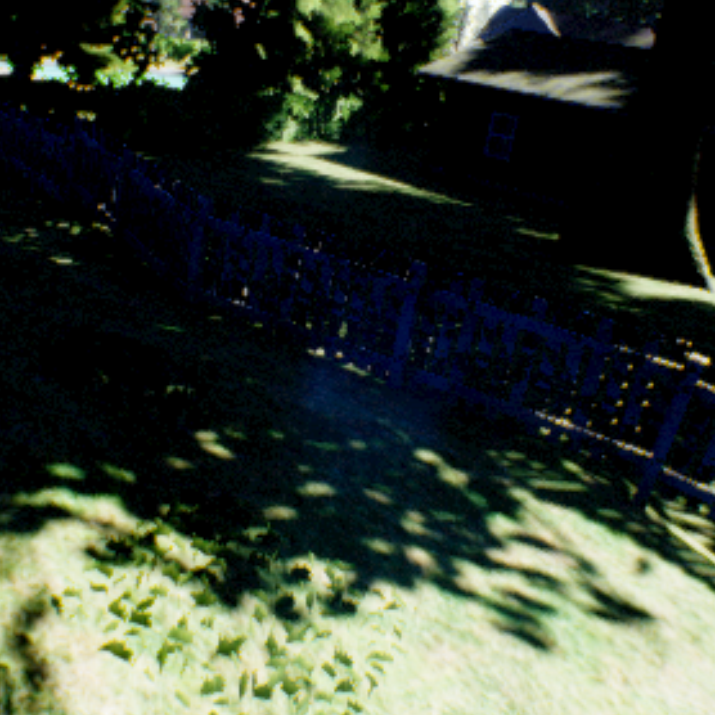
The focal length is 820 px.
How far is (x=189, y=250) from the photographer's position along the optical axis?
8.83 metres

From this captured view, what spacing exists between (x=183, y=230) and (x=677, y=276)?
14.7 metres

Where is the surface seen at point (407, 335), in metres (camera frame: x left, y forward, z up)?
(-0.46, 7.79, 0.26)

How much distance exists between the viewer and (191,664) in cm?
381

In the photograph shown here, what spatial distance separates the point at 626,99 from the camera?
25640 millimetres

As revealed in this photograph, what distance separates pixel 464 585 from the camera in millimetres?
5123

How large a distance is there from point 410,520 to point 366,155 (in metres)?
27.4

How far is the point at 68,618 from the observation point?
12.4ft

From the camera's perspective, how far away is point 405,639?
4.46 meters

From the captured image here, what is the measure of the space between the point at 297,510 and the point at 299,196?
16896 mm

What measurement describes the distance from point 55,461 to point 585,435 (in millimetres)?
4449

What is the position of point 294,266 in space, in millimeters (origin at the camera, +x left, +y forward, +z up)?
(646, 8277, 974)

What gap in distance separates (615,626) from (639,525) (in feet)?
5.48

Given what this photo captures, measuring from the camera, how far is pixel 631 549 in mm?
6295

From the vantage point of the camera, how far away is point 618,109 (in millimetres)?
24919

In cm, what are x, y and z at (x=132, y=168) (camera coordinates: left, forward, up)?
(288, 1023, 246)

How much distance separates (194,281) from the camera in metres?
8.80
